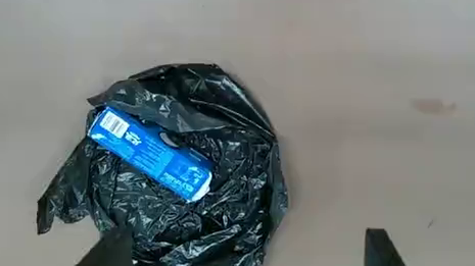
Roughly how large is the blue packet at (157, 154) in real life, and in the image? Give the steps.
True size ≈ 18.5 cm
Opposite edges: (98, 117), (209, 187)
Apparent size = √((209 - 98)² + (187 - 117)²) = 131 px
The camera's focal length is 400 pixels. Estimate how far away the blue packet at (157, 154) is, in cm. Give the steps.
Depth = focal length · true size / apparent size = 400 · 18.5 / 131 = 56.5 cm
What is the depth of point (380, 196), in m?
0.65
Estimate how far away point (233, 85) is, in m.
0.58
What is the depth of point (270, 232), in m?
0.60
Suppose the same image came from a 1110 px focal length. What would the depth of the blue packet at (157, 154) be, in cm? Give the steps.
Depth = focal length · true size / apparent size = 1110 · 18.5 / 131 = 156.8 cm
